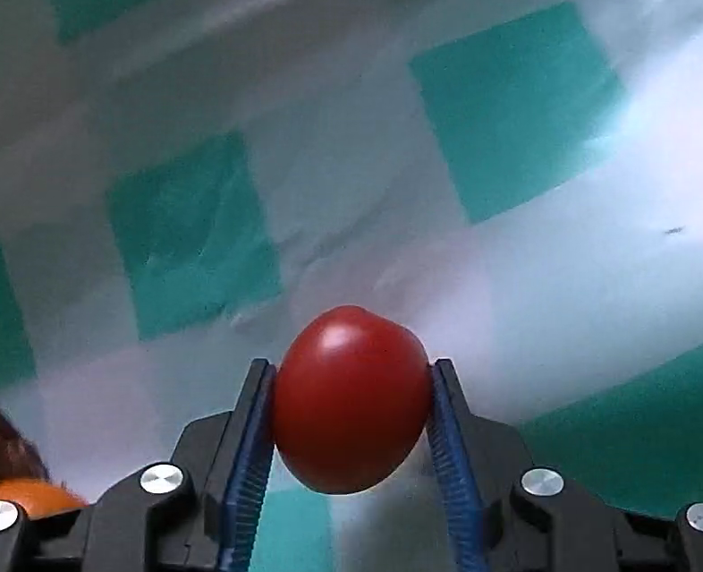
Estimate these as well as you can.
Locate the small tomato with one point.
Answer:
(349,399)
